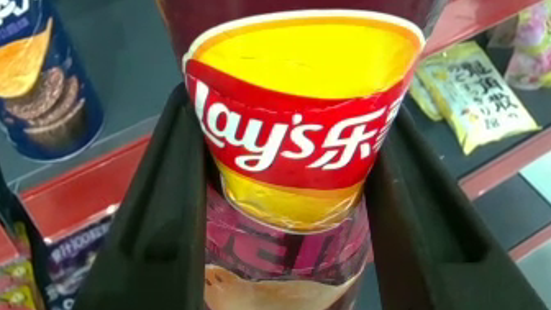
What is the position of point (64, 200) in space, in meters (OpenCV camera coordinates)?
(-0.136, 0.030, 0.343)

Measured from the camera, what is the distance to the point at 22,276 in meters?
0.70

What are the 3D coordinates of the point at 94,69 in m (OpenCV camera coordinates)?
(-0.133, -0.062, 0.385)

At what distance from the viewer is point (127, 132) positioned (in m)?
0.35

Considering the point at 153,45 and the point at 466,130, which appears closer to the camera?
the point at 153,45

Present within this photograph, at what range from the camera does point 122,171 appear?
347 millimetres

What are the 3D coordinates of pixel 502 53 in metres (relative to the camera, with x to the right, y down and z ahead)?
(0.372, -0.168, 0.897)

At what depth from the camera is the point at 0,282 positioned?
2.267 feet

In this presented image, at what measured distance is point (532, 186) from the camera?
49.39 inches

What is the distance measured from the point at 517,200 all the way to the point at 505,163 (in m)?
0.45

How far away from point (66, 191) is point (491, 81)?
0.74 metres

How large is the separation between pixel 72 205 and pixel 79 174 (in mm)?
24

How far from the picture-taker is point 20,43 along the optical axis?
27.1 cm

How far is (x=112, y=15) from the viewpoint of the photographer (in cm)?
42.1

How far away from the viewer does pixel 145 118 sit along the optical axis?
35.2 centimetres

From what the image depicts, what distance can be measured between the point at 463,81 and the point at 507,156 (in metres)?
0.14

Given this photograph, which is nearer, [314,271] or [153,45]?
[314,271]

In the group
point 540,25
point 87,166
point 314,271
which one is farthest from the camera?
point 540,25

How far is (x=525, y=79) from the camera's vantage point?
88.9 cm

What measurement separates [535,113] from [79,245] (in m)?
0.72

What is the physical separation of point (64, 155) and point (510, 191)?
1139mm

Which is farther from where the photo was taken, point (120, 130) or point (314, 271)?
point (120, 130)

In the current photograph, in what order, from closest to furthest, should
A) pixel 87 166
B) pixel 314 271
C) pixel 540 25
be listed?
1. pixel 314 271
2. pixel 87 166
3. pixel 540 25
